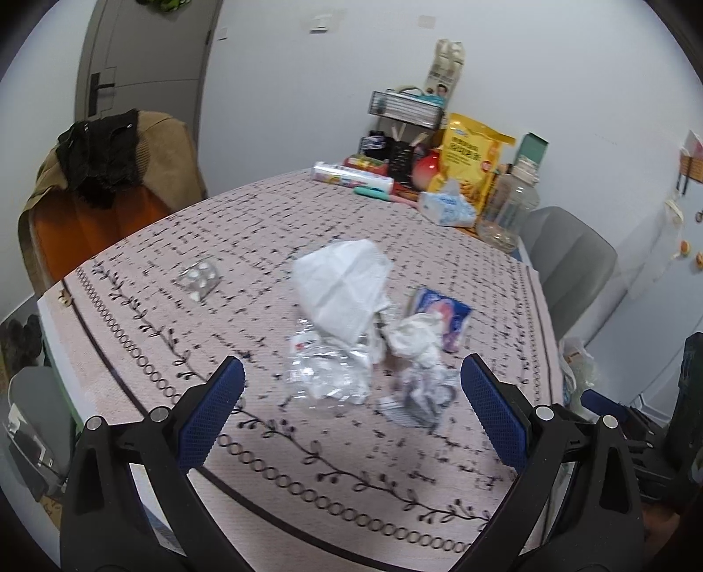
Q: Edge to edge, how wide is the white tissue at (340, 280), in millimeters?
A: around 85 mm
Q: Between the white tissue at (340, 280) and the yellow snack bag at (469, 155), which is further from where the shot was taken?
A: the yellow snack bag
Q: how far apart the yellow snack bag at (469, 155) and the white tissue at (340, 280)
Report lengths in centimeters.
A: around 68.5 cm
